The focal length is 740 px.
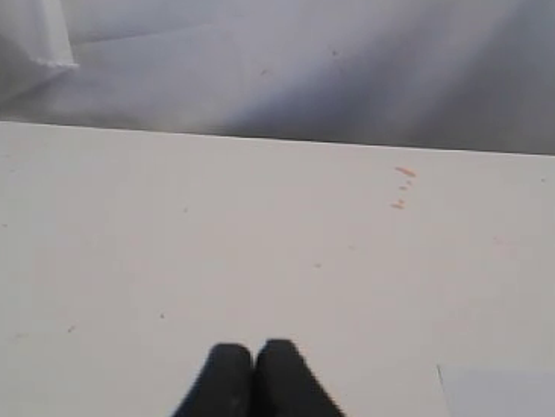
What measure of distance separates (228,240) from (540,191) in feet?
0.901

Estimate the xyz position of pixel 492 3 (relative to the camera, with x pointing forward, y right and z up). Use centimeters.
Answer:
(77.8, 21.7, 20.8)

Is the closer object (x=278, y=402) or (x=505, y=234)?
(x=278, y=402)

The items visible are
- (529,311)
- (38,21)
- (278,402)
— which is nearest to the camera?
(278,402)

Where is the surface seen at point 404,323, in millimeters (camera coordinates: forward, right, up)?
(462, 78, -71)

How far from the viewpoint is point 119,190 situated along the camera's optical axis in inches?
23.71

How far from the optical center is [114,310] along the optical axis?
18.07 inches

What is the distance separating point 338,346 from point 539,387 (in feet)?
0.365

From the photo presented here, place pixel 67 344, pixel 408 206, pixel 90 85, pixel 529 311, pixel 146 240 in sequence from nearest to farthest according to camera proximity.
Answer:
pixel 67 344, pixel 529 311, pixel 146 240, pixel 408 206, pixel 90 85

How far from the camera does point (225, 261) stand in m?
0.514

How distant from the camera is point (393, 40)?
0.791m

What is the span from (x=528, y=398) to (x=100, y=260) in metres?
0.283

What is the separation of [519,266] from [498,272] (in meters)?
0.020

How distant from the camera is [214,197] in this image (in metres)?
0.600

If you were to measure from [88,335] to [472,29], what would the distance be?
0.538 meters

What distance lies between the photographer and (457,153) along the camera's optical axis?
699 mm

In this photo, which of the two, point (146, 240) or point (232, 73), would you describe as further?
point (232, 73)

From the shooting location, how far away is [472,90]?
0.819m

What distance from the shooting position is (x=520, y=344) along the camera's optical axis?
450 mm

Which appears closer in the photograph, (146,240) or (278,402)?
(278,402)

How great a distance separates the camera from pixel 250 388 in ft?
0.324

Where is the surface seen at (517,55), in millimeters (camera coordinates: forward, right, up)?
(803, 252, 160)

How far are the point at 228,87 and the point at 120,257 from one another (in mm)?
345
